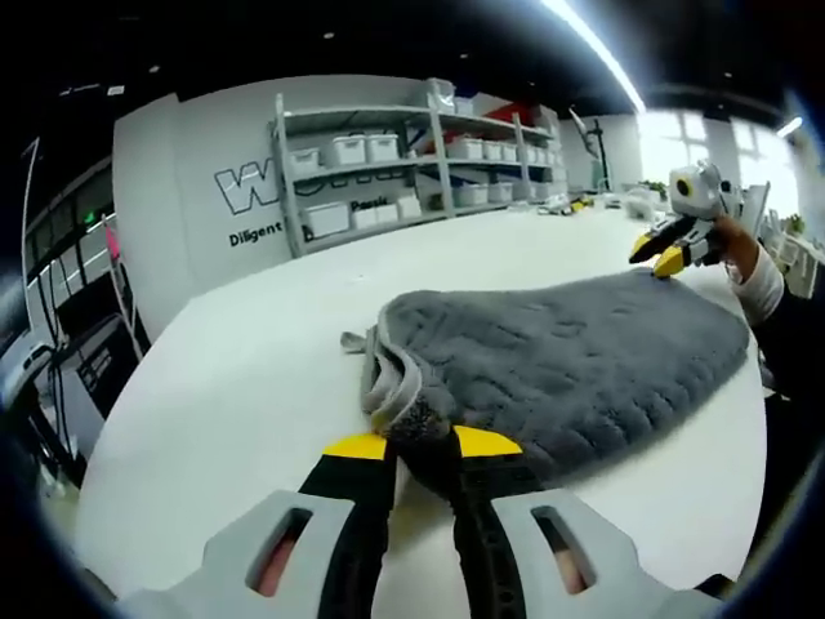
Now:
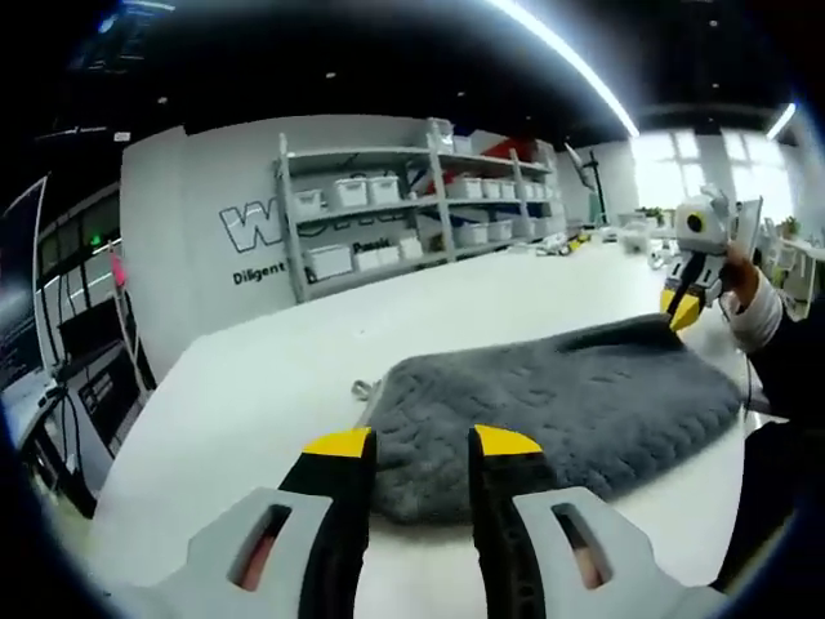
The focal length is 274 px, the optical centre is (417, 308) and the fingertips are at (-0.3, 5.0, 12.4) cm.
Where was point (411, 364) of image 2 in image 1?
[411, 298]
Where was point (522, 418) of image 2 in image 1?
[551, 352]
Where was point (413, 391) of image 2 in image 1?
[421, 328]
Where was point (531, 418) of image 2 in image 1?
[558, 352]
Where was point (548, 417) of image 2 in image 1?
[570, 353]
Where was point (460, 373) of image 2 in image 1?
[474, 305]
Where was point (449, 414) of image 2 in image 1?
[477, 348]
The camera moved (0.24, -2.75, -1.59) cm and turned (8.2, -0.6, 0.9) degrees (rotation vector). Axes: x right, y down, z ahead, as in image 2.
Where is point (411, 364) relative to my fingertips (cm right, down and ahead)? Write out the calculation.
Match in image 1: (411, 298)
Lens distortion: small
Without the rotation = (411, 298) rotated by (-8.2, 0.6, -0.9) degrees = (414, 337)
Parallax in y = 337 - 364 = -27 px
Pixels from centre = 337 - 308 = 29 px
Depth = (focal length * move down - pixels from centre * move ahead) / parallax = (274 * (-2.75) - 29 * (-1.59)) / (-27) = (-753.5 - (-46.11)) / (-27) = -707.39 / (-27) = 26.2 cm
Right of the camera = (x - centre x) * depth / focal length = (411 - 417) * 26.2 / 274 = -0.6 cm
Down from the camera = (y - centre y) * depth / focal length = (364 - 308) * 26.2 / 274 = 5.4 cm
From the fingertips = (right, down, depth) - fingertips = (-0.6, 5.4, 26.2) - (-0.3, 5.0, 12.4) = (-0.3, 0.4, 13.8) cm
Between the fingers? no
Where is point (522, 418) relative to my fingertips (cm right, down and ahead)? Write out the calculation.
Match in image 1: (551, 352)
Lens distortion: too large to triangulate
Depth ≈ 16.7 cm
Right of the camera ≈ 7.2 cm
Down from the camera ≈ 7.5 cm
From the fingertips = (right, down, depth) - fingertips = (7.2, 7.5, 16.7) - (-0.3, 5.0, 12.4) = (7.5, 2.5, 4.3) cm
Between the fingers? no
